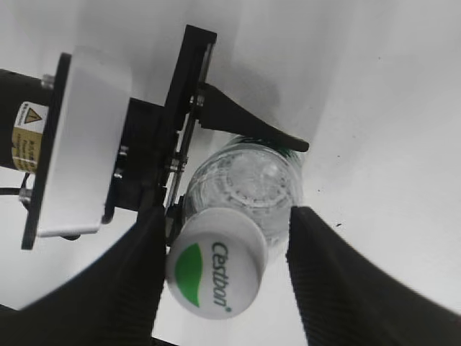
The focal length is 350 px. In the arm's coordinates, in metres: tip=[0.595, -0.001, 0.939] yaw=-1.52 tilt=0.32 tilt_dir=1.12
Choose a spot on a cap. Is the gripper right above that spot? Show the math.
Cap: at (224, 277)
Going straight down, the gripper lands at: (228, 234)
Error right in the picture ≈ 0.004 m
Error up in the picture ≈ -0.004 m
Picture right, in the arm's axes = (cos(yaw), sin(yaw)) = (cos(-1.52), sin(-1.52)) = (0.051, -0.999)
Picture up, in the arm's axes = (-sin(yaw), cos(yaw)) = (0.999, 0.051)
Move = error right × picture right + error up × picture up = 0.004 × (0.051, -0.999) + (-0.004) × (0.999, 0.051) = (-0.004, -0.004) m
Target = tip + move = (0.595, -0.001) + (-0.004, -0.004) = (0.591, -0.005) m
Distance to move = √((-0.004)² + (-0.004)²) = 0.006 m
Lined up (within 0.02 m)? 0.006 < 0.02, so yes
